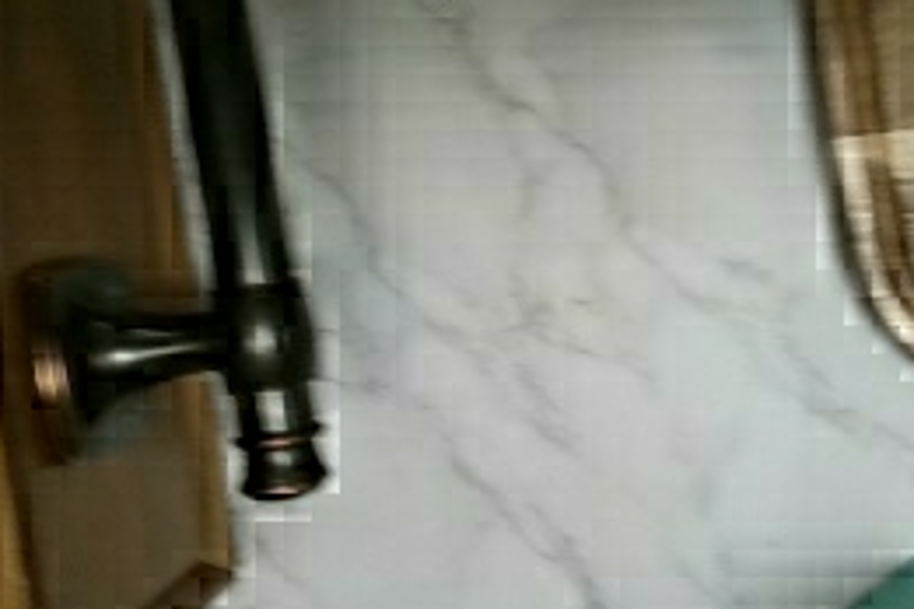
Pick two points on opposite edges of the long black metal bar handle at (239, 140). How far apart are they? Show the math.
Actual size: about 2.0 cm
Opposite edges: (192, 148), (268, 136)
Apparent size = sqrt((268 - 192)^2 + (148 - 136)^2) = 77 px
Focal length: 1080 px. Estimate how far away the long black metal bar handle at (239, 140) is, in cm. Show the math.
Distance = focal length * actual size / apparent size = 1080 * 2.0 / 77 = 28.1 cm
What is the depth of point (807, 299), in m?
0.343
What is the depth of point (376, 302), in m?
0.357
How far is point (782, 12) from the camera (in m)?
0.342
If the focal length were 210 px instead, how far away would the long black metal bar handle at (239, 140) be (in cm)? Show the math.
Distance = focal length * actual size / apparent size = 210 * 2.0 / 77 = 5.5 cm
